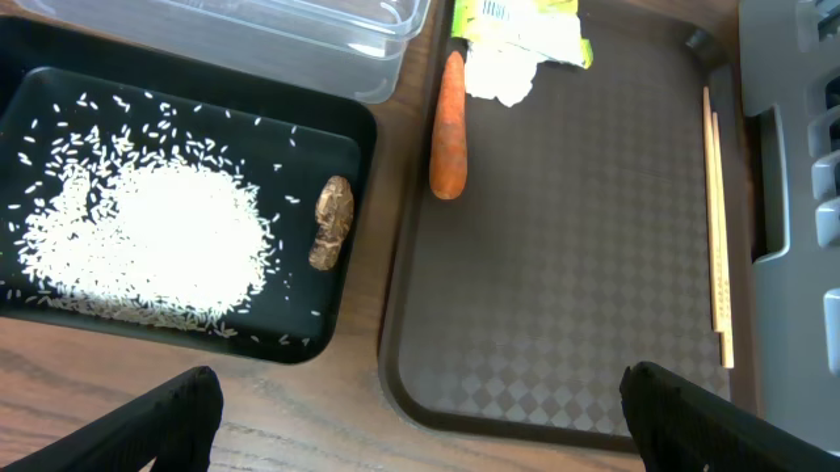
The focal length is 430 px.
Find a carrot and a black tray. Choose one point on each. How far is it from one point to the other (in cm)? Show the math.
Carrot: pixel (448, 168), depth ≈ 31.8 cm
Black tray: pixel (59, 63), depth ≈ 31.5 cm
Difference across the image ≈ 30.0 cm
Depth difference = 31.8 - 31.5 = 0.3 cm
Straight-line distance = √(difference across the image² + depth difference²) = √(30.0² + 0.3²) = 30.0 cm
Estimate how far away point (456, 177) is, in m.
0.320
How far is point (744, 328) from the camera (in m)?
0.357
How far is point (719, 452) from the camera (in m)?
0.067
